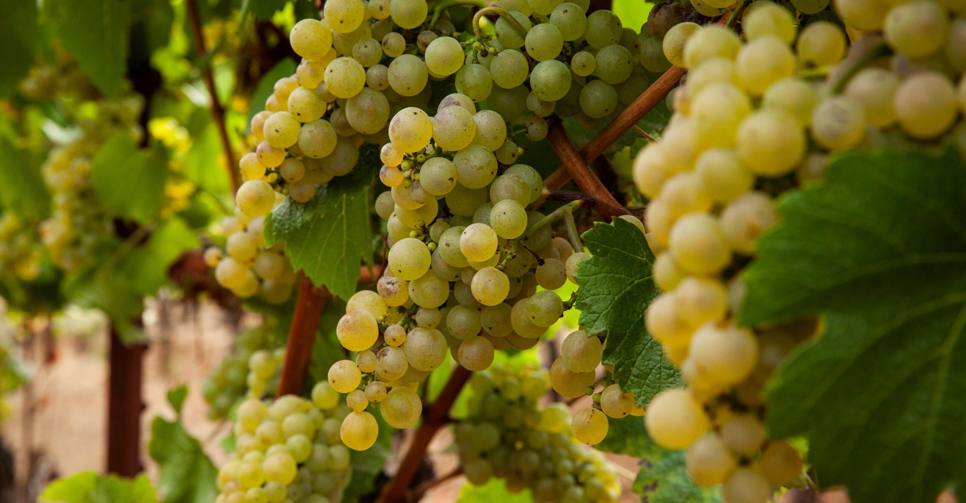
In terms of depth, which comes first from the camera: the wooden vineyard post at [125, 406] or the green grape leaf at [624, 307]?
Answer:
The green grape leaf
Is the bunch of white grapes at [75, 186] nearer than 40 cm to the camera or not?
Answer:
No
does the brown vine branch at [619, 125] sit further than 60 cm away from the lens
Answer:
No
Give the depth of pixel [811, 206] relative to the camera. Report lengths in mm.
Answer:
About 206 mm
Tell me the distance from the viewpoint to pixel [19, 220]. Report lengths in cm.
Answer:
About 90.8 cm
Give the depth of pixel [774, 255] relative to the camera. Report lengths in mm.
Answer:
About 204 mm
